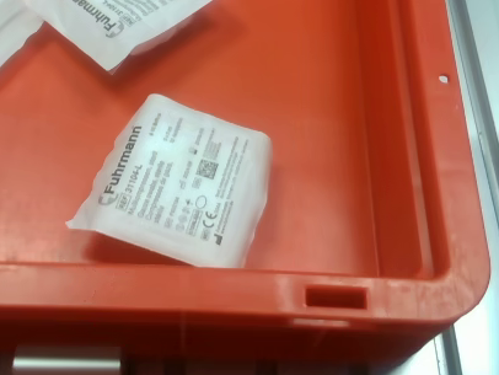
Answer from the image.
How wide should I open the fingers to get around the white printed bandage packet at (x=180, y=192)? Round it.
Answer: approximately 7cm
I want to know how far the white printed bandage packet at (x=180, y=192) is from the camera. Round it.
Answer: approximately 33cm
